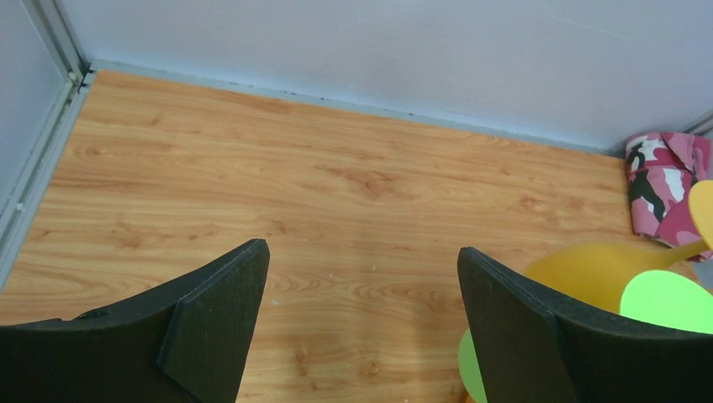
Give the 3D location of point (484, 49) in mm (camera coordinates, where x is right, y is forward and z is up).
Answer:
(200, 592, 257)

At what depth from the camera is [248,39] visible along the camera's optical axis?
21.80 inches

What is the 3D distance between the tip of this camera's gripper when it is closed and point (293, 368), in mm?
338

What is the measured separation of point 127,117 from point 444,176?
50.5 cm

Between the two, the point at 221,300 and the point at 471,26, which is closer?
the point at 221,300

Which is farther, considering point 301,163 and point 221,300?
point 301,163

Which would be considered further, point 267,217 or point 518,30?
point 518,30

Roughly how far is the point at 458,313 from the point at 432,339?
2.34 inches

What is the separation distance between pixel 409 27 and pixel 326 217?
317 mm

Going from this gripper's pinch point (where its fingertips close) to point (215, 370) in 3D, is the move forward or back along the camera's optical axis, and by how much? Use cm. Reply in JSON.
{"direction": "back", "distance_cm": 4.9}

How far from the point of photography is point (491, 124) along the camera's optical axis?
2.468 feet

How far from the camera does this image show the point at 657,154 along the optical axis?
0.76m

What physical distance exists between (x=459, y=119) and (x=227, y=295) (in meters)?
0.70

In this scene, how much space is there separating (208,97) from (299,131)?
154 mm

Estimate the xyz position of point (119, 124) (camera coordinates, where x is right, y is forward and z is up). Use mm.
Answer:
(-346, 511, 115)

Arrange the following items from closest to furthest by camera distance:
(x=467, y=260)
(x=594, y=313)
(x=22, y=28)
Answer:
(x=594, y=313), (x=467, y=260), (x=22, y=28)

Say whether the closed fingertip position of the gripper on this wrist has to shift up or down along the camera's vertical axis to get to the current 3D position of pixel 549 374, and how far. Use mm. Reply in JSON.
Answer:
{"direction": "down", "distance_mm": 17}

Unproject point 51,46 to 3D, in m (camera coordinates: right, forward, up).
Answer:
(-0.443, 0.511, 0.226)

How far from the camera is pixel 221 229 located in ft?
1.58

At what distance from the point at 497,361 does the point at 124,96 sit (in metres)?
0.62

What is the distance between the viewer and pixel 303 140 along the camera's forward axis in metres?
0.59

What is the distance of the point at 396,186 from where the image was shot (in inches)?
23.66

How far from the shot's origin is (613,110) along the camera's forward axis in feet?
2.42

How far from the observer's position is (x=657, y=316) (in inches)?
6.94

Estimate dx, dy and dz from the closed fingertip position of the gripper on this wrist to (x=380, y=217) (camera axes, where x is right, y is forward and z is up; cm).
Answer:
(2.8, 41.4, -0.1)

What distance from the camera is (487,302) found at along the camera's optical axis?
0.11 metres

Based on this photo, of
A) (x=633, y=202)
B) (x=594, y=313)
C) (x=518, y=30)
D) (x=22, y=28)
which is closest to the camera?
(x=594, y=313)
